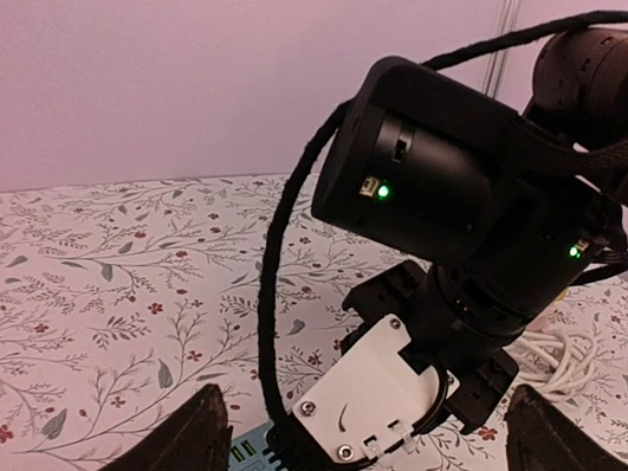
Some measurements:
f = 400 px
<question>Distance the end effector must still advance to come level with the teal power strip?
A. 0.113m
B. 0.480m
C. 0.233m
D. 0.055m</question>
<answer>D</answer>
<question>what in-plane offset gets the end effector aligned with the teal power strip in the wrist cam view
A. 0.068m left and 0.140m down
B. 0.068m left and 0.140m up
C. 0.068m right and 0.140m down
D. 0.068m right and 0.140m up</question>
<answer>A</answer>
